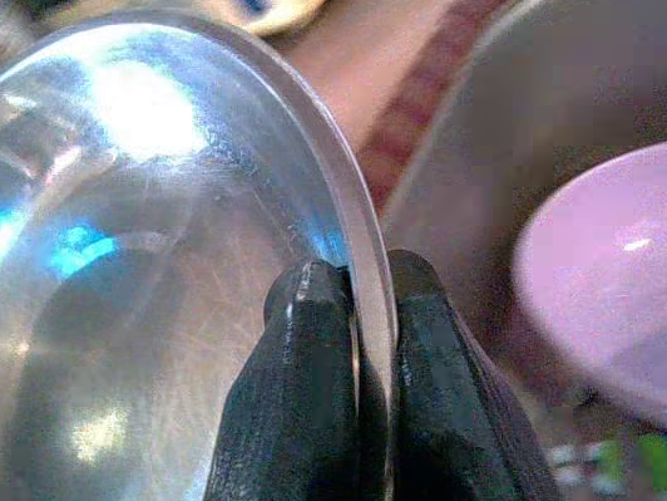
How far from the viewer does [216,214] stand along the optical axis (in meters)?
0.130

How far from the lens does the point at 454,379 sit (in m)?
0.063

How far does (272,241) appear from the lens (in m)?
0.117

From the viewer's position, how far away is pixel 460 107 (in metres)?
0.211

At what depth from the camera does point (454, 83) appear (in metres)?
0.208

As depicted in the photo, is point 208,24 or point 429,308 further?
point 208,24

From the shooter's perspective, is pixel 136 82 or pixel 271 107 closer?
pixel 271 107

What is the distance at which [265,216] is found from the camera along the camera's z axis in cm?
12.0

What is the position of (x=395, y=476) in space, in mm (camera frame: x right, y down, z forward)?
(8, 29, 65)

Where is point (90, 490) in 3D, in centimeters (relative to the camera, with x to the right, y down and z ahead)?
(-6.4, 6.3, 13.0)

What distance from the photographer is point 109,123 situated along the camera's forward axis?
144 mm

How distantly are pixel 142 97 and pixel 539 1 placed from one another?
6.60 inches

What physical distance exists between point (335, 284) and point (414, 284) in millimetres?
12

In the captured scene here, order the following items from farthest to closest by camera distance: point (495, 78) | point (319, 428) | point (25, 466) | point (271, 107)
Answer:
point (495, 78), point (25, 466), point (271, 107), point (319, 428)

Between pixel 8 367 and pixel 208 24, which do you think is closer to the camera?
pixel 208 24

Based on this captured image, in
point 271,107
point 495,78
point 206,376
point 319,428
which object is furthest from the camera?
point 495,78

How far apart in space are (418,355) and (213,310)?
0.234 feet

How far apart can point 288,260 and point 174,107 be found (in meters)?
0.056

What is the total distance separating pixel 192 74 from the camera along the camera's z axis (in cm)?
12.0

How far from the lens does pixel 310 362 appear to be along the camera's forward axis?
6.3 cm

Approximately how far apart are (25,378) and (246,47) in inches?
4.76

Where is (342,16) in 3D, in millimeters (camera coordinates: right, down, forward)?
(5, -118, 252)
